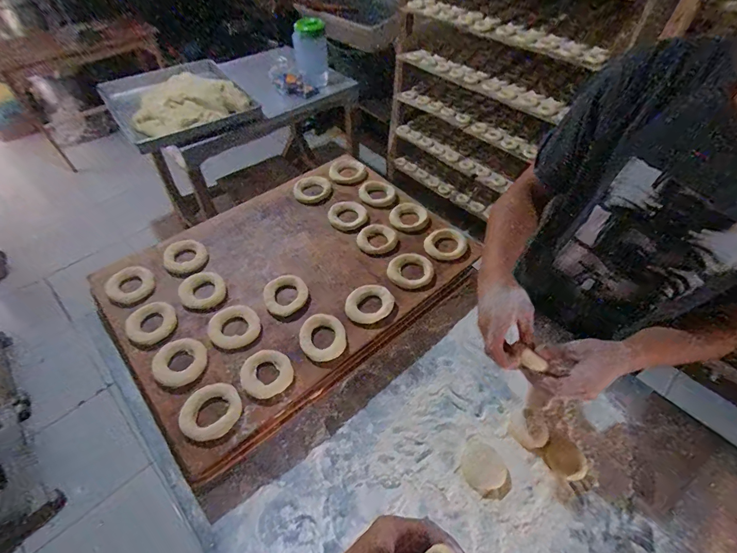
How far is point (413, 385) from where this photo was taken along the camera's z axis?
0.618 metres

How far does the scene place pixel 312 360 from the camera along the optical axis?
23.20 inches

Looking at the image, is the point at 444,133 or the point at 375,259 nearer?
the point at 375,259

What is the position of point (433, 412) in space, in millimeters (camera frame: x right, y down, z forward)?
(100, 209, 590)

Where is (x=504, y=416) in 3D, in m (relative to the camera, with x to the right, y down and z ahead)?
(0.206, 0.212, 0.582)

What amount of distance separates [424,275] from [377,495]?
0.349 metres

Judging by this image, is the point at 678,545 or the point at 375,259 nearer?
the point at 678,545

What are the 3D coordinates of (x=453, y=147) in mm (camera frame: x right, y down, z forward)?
(391, -594, 1772)

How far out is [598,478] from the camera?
0.534 metres

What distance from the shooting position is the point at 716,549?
1.573ft

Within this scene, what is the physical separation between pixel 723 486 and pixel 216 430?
69.0 cm

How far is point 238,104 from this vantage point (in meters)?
1.512

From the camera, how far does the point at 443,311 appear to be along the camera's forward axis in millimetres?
708

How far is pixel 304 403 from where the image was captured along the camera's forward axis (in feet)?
1.933

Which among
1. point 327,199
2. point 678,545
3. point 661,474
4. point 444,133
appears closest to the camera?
point 678,545

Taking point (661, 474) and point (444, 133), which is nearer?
point (661, 474)

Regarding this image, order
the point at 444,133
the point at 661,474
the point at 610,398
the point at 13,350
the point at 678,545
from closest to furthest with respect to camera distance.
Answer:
the point at 678,545 → the point at 661,474 → the point at 610,398 → the point at 444,133 → the point at 13,350

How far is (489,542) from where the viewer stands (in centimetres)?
48.3

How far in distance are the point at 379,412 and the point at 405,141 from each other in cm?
157.2

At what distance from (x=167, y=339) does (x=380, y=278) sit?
358 mm

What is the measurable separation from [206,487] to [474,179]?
1630mm

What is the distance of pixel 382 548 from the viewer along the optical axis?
35.6 centimetres

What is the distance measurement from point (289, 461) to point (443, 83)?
181.2 cm
